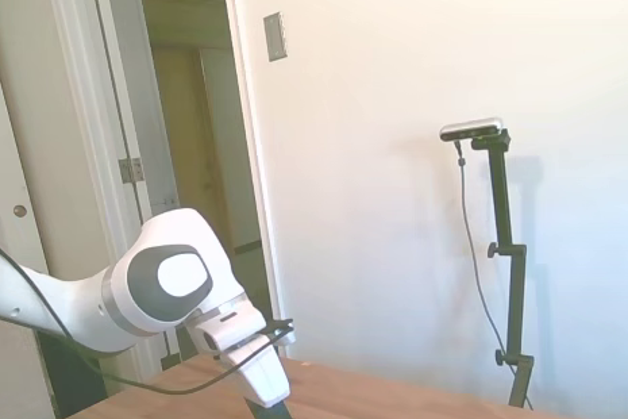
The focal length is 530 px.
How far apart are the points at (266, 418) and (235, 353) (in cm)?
17.5
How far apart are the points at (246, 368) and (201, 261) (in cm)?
13.3
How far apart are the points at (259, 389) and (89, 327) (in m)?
0.206
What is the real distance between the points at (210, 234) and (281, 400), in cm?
22.3
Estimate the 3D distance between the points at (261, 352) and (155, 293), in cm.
13.4
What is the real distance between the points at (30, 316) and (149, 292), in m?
0.136
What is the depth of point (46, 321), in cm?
58.3
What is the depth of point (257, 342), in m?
0.605
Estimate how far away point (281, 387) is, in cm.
59.9
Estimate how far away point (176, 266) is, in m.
0.580
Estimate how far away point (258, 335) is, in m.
0.614
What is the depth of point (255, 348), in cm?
60.2
